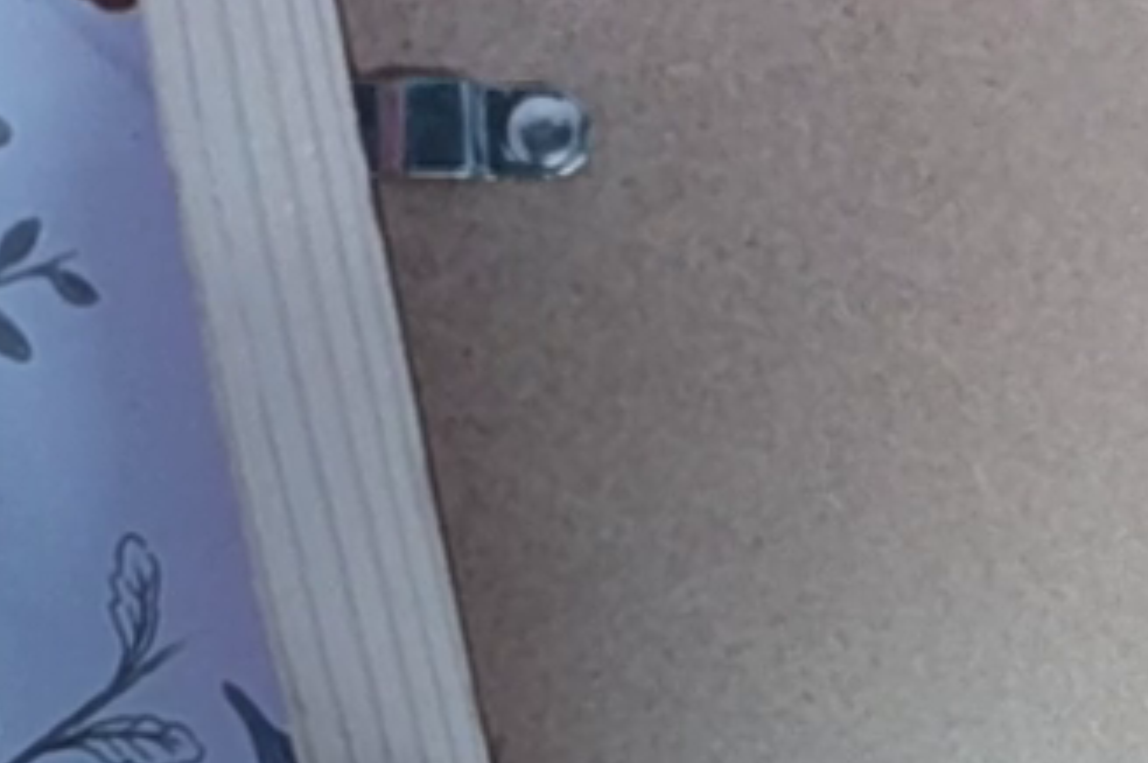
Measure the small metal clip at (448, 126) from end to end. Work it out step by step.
Actual span ≈ 1.9 cm
Edge pixels: (362, 126), (589, 126)
Span in pixels = 589 - 362 = 227 px
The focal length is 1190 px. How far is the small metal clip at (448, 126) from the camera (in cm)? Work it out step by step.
Depth = focal length · actual span / span in pixels = 1190 · 1.9 / 227 = 10.0 cm
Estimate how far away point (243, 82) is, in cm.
8.7
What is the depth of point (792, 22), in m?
0.099
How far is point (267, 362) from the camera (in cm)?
8.7
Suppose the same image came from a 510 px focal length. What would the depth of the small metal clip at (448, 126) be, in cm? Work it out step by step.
Depth = focal length · actual span / span in pixels = 510 · 1.9 / 227 = 4.3 cm
